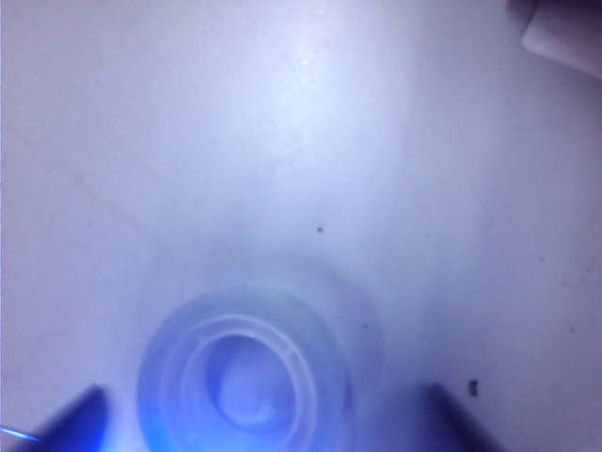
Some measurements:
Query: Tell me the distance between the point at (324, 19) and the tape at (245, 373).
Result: around 3.8 inches
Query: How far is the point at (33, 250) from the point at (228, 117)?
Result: around 2.7 inches
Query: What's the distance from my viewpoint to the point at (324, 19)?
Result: around 4.6 inches
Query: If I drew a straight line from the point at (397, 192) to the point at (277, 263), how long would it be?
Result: around 1.4 inches
